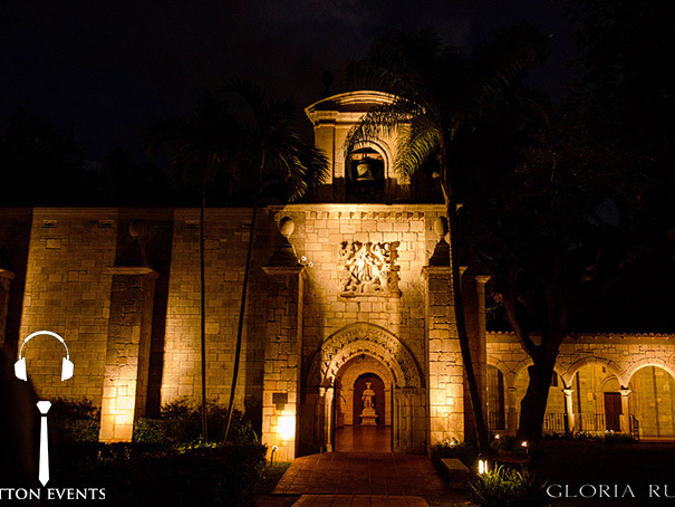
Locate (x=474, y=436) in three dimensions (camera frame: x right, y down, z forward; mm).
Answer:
(3606, 4790, 15166)

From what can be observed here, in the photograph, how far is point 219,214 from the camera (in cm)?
1722

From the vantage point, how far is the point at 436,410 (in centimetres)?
1439

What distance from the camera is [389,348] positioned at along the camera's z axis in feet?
51.3

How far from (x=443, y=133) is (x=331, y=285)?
541 centimetres

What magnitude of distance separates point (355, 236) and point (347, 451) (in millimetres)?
5945

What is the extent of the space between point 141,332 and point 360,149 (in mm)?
7973

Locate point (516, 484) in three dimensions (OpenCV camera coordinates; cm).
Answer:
(283, 365, 914)

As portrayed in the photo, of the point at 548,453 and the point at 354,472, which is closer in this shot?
the point at 354,472

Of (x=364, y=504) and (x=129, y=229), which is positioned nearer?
(x=364, y=504)

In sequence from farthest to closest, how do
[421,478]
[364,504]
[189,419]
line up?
[189,419]
[421,478]
[364,504]

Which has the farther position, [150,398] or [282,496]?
[150,398]

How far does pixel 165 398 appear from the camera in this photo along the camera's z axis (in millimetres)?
16071

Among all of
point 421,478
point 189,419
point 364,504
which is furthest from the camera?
point 189,419

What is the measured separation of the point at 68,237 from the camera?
17274 millimetres

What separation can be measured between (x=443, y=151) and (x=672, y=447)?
13.6 m

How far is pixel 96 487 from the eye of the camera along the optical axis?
7.31m

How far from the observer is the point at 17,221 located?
17.4 metres

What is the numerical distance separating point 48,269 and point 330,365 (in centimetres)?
873

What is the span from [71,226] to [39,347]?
141 inches

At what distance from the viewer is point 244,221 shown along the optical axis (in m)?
17.2

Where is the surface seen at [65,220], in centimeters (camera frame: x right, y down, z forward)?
(-804, -98, 1734)

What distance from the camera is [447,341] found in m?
14.7
